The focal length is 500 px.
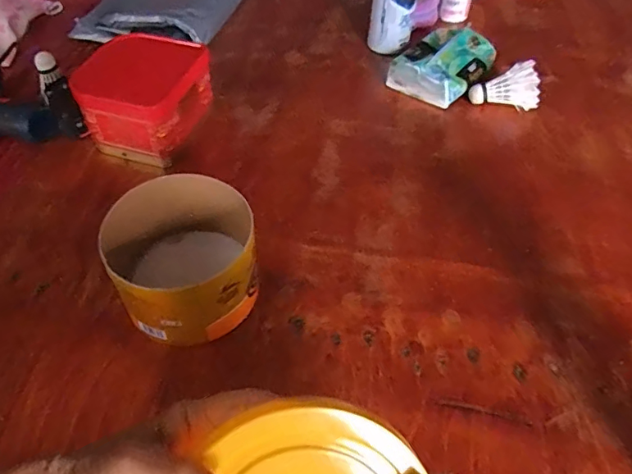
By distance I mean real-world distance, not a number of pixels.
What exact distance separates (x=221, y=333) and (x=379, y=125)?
37.8 centimetres

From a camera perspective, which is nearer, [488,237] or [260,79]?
[488,237]

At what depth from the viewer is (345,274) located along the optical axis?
21.01 inches

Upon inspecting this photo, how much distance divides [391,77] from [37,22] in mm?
631

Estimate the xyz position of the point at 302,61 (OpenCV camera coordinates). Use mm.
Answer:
(-23, -283, 804)

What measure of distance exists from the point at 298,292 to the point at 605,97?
54.5 centimetres

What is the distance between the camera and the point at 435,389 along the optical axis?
45.6 centimetres

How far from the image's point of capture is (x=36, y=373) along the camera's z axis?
0.441 meters

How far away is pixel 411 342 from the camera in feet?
1.596

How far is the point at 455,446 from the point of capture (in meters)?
0.427

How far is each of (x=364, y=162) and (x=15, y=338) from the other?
0.444 metres

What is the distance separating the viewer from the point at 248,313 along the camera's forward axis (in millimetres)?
489

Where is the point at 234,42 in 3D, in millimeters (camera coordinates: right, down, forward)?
(-140, -330, 835)

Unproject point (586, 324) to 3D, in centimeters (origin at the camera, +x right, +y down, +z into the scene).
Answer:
(25.4, 8.3, 50.8)

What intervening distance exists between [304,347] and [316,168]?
249 millimetres

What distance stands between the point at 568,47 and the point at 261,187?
56.0 centimetres

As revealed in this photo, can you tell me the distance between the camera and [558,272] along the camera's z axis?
54.5 centimetres

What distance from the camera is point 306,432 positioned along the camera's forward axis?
25.1 centimetres

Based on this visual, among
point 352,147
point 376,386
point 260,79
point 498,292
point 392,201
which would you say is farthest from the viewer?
point 260,79

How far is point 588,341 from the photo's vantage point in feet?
1.628

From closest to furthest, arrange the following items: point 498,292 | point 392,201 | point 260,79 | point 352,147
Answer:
point 498,292
point 392,201
point 352,147
point 260,79

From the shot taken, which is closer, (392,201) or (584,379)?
(584,379)

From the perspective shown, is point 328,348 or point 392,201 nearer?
point 328,348
